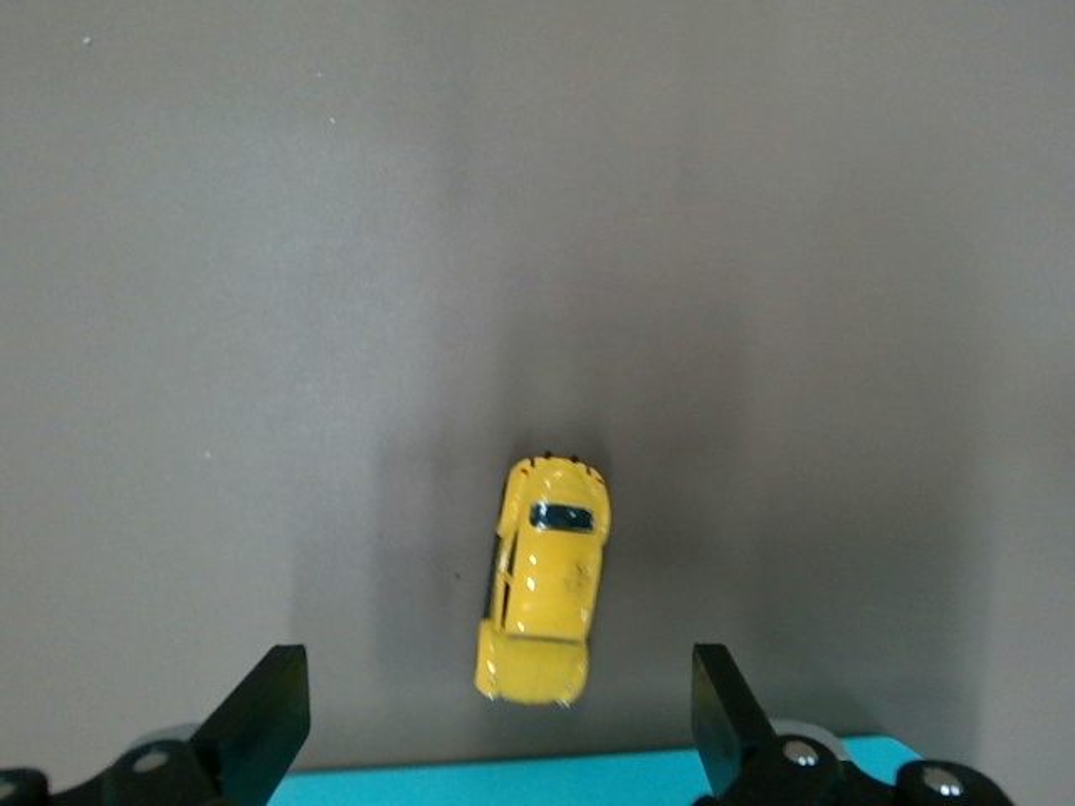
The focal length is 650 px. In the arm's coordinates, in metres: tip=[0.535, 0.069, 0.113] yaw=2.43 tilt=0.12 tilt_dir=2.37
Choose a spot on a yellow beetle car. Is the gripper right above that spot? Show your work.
Yellow beetle car: at (555, 524)
Going straight down, the gripper lands at: (487, 523)
Error right in the image ≈ 0.026 m
Error up in the image ≈ 0.008 m
Image right, in the arm's axes = (cos(yaw), sin(yaw)) = (cos(2.43), sin(2.43)) = (-0.757, 0.653)
Image up, in the arm's axes = (-sin(yaw), cos(yaw)) = (-0.653, -0.757)
Move = error right × image right + error up × image up = 0.026 × (-0.757, 0.653) + 0.008 × (-0.653, -0.757) = (-0.025, 0.011) m
Target = tip + move = (0.535, 0.069) + (-0.025, 0.011) = (0.510, 0.080) m
Distance to move = √((-0.025)² + 0.011²) = 0.027 m
Lined up (within 0.02 m)? 0.027 ≥ 0.02, so no
